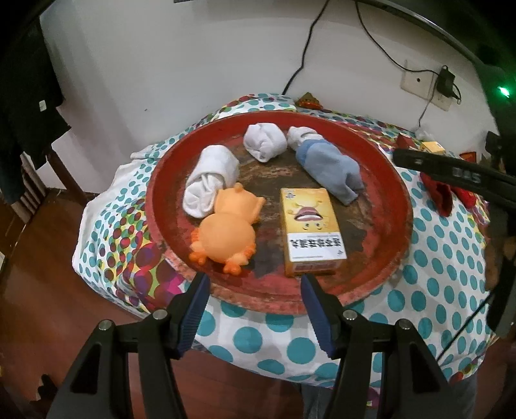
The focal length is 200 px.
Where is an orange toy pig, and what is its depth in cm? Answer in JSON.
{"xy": [224, 238], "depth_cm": 15.6}
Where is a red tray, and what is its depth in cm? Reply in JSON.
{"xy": [375, 226], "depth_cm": 20.7}
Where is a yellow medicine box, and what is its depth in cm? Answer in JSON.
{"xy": [312, 239], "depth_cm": 16.5}
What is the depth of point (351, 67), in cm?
31.0
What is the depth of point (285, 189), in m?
0.203
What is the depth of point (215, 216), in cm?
16.6
